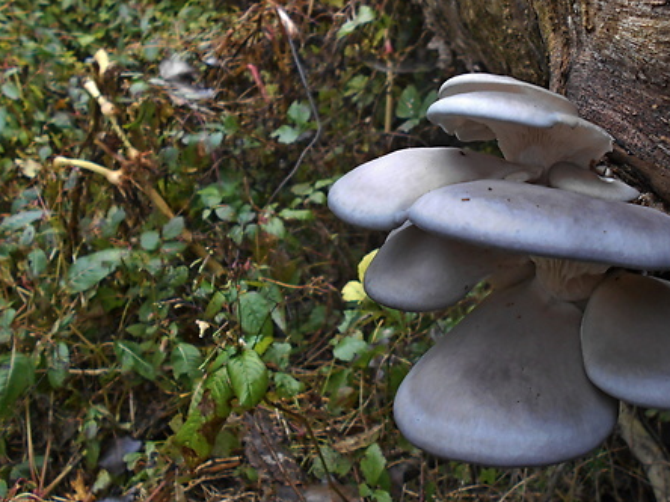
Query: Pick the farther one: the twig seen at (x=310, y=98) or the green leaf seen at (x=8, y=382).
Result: the twig
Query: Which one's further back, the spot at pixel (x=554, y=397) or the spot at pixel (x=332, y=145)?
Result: the spot at pixel (x=332, y=145)
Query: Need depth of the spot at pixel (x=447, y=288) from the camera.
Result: 0.231 m
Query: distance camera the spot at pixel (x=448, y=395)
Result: 0.216 m
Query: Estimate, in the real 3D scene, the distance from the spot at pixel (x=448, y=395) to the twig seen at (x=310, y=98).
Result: 0.301 m
